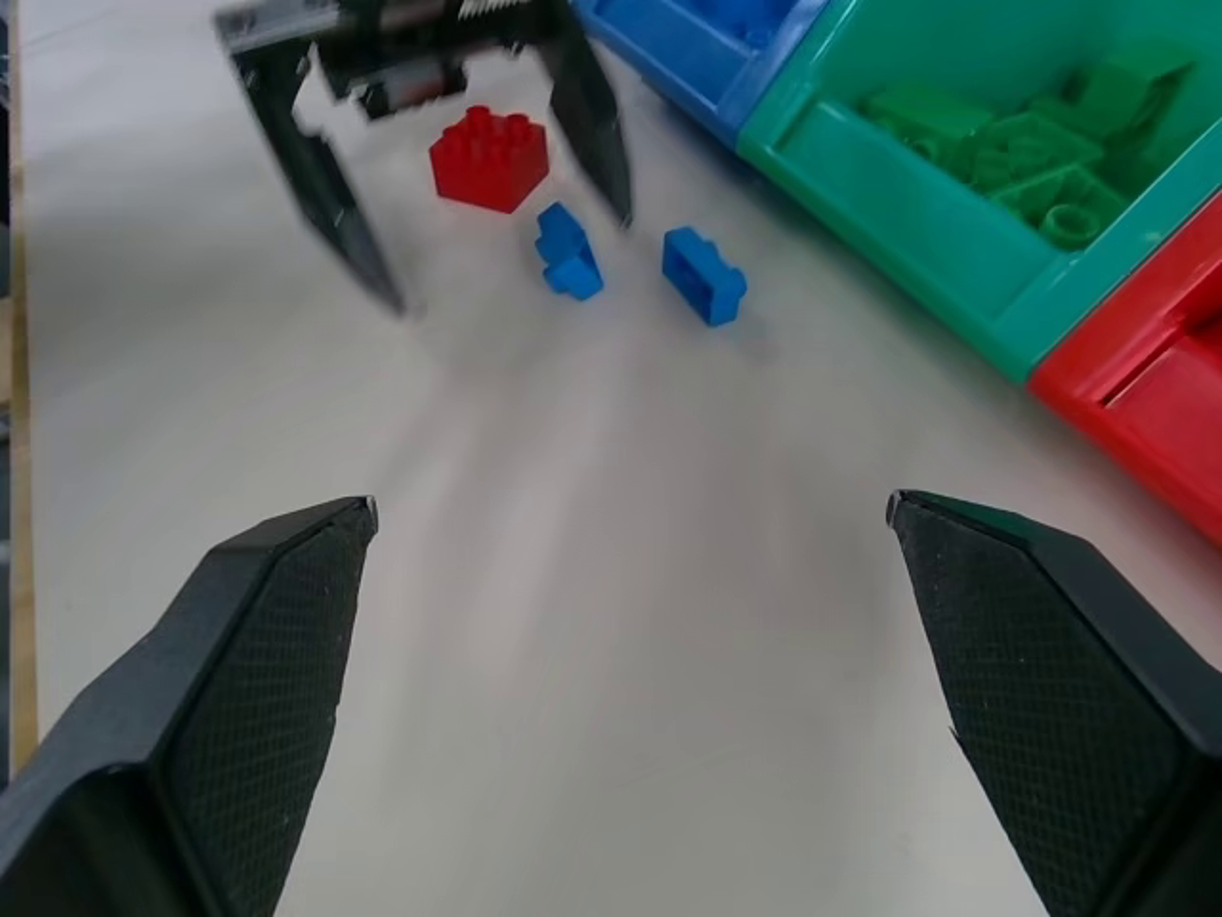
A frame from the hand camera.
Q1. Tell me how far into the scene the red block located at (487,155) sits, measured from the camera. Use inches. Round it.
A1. Estimated at 10 in.

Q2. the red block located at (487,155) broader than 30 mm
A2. yes

